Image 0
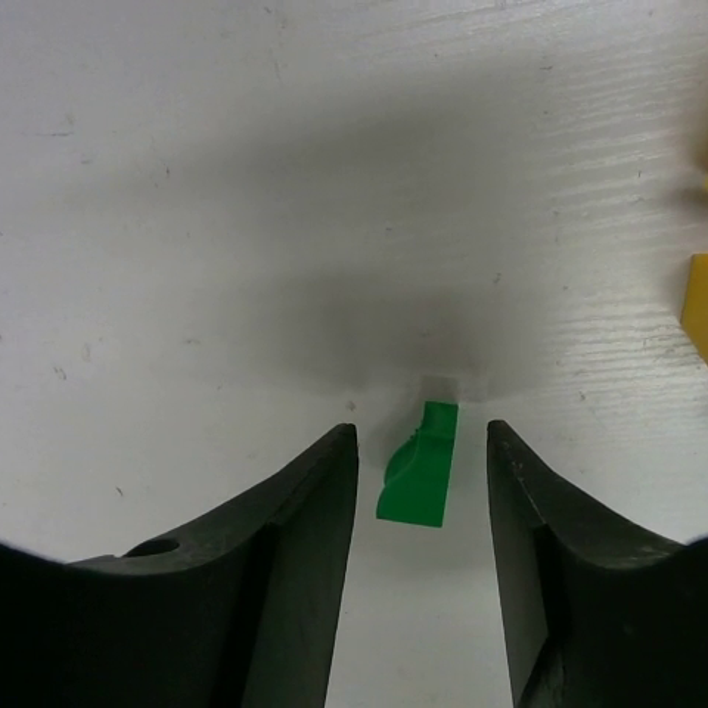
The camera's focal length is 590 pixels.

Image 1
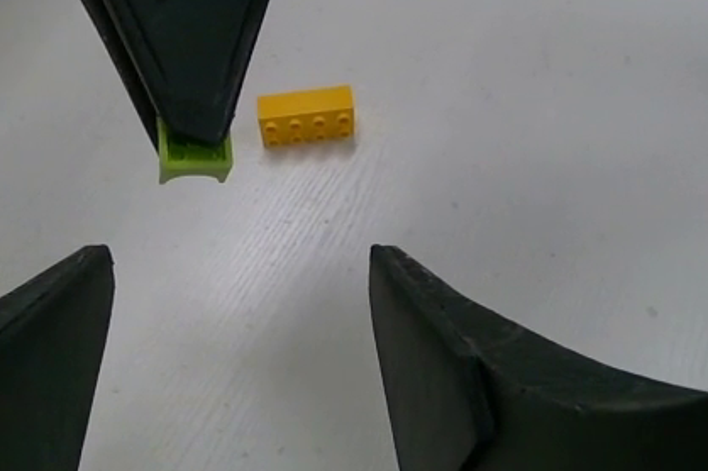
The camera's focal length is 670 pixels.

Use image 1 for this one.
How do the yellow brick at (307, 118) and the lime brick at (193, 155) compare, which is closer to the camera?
The nearer one is the lime brick.
